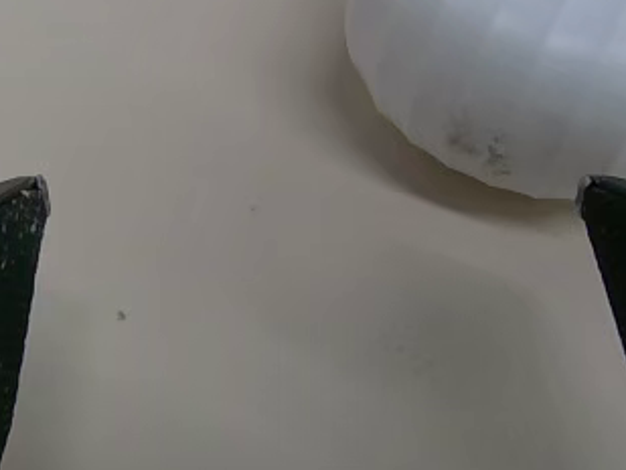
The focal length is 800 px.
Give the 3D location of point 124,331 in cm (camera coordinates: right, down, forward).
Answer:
(-2.9, 1.4, 12.1)

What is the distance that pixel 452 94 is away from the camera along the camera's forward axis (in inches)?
4.55

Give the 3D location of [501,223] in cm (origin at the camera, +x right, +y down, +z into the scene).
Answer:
(3.1, -0.2, 13.5)

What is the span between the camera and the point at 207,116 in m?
0.142

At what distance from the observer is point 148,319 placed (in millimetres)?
123

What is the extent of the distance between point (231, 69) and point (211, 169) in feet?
0.070

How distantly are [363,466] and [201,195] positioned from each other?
2.02 inches

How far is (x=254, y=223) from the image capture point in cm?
13.3

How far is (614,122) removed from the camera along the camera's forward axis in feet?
0.368

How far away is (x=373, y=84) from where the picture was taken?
4.95 inches

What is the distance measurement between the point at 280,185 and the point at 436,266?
0.095 ft

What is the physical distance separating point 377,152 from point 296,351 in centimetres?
3.9

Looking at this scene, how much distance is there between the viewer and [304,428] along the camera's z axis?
4.55 inches

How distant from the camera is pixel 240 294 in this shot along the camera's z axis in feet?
0.417

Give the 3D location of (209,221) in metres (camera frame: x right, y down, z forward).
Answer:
(-0.017, -0.002, 0.133)

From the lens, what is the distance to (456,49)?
11.3 centimetres

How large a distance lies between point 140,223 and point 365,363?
1.70 inches
